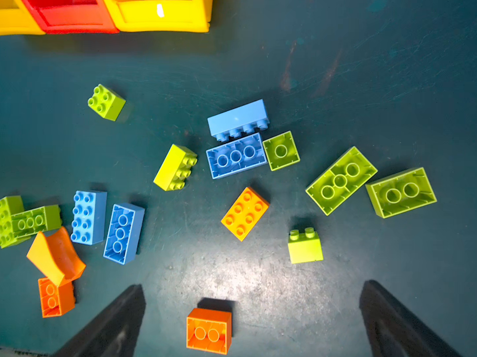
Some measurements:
Suppose I rotate this shot 90° clockwise to make it portrait. Will the small green brick at pixel (x=351, y=171) sit higher or lower in the frame than the orange square brick at pixel (x=57, y=297)? -> lower
If the small green brick at pixel (x=351, y=171) were pulled directly toward the orange square brick at pixel (x=57, y=297), would it move to the right or left in the image? -> left
